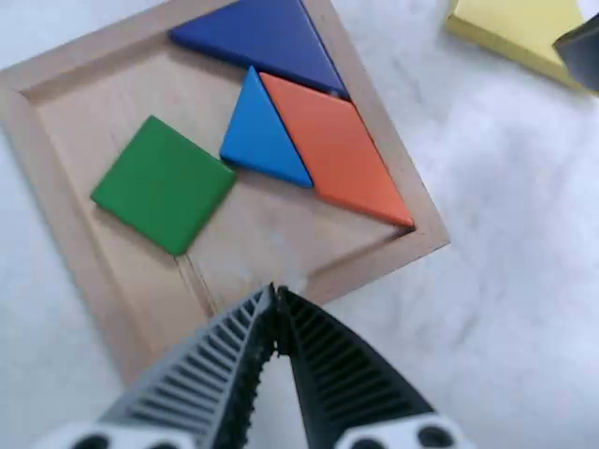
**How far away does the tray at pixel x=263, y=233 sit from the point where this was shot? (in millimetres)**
143 millimetres

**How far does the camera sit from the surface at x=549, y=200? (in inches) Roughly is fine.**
6 inches

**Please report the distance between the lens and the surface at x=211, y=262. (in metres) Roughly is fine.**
0.14 metres

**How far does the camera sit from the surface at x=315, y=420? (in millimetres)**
84 millimetres

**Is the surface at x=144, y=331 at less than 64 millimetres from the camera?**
no

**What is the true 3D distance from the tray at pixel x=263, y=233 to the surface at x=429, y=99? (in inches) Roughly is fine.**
3 inches

